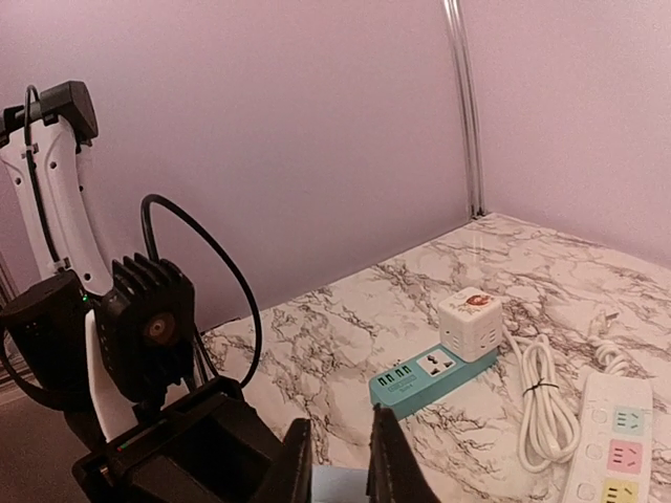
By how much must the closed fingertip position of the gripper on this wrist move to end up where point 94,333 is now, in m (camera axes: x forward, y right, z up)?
(0.025, -0.091, 0.019)

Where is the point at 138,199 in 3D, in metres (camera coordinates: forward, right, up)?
(0.543, -0.312, 0.082)

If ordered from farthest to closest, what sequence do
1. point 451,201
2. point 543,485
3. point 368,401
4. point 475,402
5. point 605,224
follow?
1. point 451,201
2. point 605,224
3. point 368,401
4. point 475,402
5. point 543,485

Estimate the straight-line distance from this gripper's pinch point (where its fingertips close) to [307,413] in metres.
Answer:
0.324

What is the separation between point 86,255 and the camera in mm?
238

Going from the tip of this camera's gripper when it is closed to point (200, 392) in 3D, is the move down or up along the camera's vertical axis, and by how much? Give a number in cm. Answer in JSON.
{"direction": "down", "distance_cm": 2.3}

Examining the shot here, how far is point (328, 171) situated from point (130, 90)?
15.45 inches

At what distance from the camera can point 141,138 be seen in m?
0.519

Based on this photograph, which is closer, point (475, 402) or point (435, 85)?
point (475, 402)

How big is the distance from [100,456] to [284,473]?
113mm

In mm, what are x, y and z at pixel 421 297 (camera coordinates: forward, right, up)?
(556, 151, -76)

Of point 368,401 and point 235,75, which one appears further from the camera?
point 235,75

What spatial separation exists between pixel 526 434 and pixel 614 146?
536mm

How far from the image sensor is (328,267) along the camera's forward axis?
29.25 inches

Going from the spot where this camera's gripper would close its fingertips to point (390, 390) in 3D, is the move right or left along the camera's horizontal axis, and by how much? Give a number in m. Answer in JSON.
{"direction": "right", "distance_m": 0.066}

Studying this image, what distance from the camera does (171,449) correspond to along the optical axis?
5.13 inches

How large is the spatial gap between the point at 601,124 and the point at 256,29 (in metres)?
0.650

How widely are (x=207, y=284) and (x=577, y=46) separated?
2.703 feet

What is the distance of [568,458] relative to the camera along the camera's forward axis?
23.1cm

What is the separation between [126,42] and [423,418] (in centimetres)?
67.9

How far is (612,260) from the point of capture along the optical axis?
507mm

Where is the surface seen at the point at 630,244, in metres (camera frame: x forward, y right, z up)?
(0.517, 0.575, 0.008)

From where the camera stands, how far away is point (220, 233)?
2.044ft

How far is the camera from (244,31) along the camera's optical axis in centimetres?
54.2

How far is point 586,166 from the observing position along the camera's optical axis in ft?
1.859

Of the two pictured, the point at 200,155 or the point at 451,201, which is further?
the point at 451,201

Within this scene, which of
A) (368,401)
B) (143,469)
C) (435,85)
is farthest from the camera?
(435,85)
